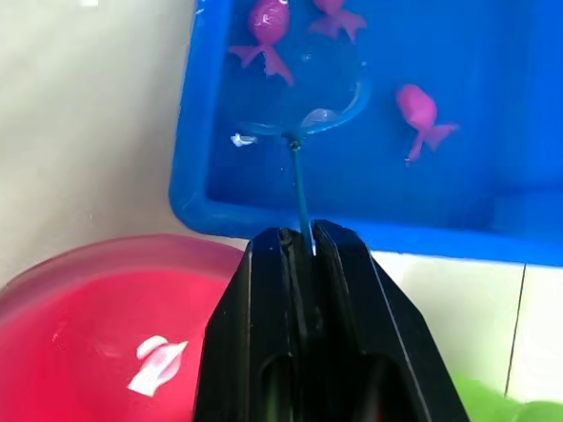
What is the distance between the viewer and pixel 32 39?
0.19m

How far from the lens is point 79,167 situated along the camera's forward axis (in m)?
0.19

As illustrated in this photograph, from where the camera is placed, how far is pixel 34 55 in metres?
0.19

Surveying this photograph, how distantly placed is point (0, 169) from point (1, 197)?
1.4cm

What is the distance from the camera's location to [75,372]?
16.2cm

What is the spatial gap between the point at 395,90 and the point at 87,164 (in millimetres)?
169

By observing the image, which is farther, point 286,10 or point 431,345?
point 286,10

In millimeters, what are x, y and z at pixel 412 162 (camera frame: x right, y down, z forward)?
(73, -27, 206)

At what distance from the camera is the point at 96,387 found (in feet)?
0.55

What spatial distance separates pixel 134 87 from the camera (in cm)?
19.6

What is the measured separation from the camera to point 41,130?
0.612 ft

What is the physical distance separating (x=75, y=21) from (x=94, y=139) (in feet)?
0.21

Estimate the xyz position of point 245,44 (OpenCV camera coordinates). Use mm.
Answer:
(-18, -84, 187)

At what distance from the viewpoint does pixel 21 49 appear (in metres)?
0.19

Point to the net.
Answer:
(308, 119)

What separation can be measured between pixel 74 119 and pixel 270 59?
0.10 meters

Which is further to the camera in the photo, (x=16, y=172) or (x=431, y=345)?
(x=16, y=172)
